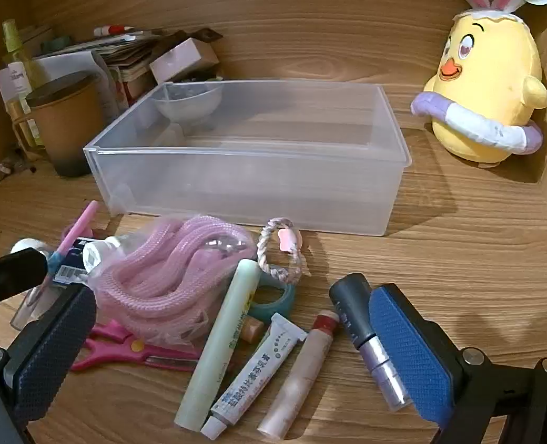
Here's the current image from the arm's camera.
1. Which object lies further away from the lens, the spot at pixel 448,280 or the spot at pixel 210,137?
The spot at pixel 210,137.
2. depth from camera for the spot at pixel 50,94
Use centimeters.
26.8 centimetres.
3. Depth to the spot at pixel 37,202, please. Use centimeters.
31.5 centimetres.
4. Less than 30 centimetres from the camera: is that where the spot at pixel 170,403 is? True or false?
True.
5. Less than 40 centimetres from the camera: is that where the spot at pixel 506,216 is? True or false?
True.
